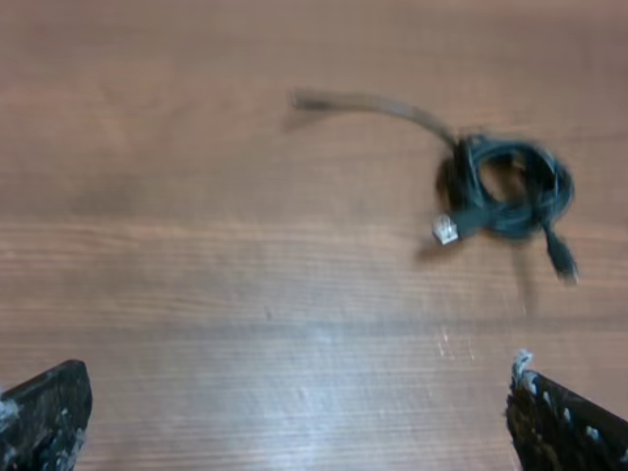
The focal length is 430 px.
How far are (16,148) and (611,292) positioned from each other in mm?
436

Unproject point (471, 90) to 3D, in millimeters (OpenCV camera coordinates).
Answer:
(149, -137, 403)

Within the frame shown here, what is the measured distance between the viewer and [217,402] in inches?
9.05

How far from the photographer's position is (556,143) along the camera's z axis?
383 mm

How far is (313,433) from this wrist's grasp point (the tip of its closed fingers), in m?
0.153

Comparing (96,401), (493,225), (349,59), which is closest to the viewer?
(96,401)

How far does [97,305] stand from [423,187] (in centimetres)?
24.1

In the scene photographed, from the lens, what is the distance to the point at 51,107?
314 mm

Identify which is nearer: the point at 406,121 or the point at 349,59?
the point at 406,121

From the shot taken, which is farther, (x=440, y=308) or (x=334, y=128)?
(x=334, y=128)

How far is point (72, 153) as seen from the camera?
0.296 meters

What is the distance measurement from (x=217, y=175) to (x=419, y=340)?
178mm

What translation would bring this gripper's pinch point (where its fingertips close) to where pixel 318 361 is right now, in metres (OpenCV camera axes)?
(0.005, 0.040, 0.155)

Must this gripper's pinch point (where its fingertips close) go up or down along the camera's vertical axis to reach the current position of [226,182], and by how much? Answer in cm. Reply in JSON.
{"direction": "up", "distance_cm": 7.2}

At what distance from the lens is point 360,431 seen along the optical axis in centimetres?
23.4

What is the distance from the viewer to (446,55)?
1.396 ft

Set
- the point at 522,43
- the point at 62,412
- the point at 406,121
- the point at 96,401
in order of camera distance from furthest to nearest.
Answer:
the point at 522,43, the point at 406,121, the point at 96,401, the point at 62,412

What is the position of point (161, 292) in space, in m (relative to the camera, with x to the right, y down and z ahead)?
(-0.092, 0.034, 0.255)

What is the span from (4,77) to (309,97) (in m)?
0.239

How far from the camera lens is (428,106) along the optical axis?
0.381 m

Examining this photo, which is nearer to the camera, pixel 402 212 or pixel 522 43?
pixel 402 212

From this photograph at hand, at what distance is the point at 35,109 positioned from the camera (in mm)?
311

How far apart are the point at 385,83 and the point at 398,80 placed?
0.047 ft

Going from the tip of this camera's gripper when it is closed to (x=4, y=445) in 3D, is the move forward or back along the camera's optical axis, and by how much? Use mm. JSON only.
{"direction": "back", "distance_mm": 28}

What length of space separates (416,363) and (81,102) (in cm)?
30.6

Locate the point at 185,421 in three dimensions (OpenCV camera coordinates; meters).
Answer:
(-0.068, 0.098, 0.222)

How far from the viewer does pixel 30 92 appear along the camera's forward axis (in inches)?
12.52
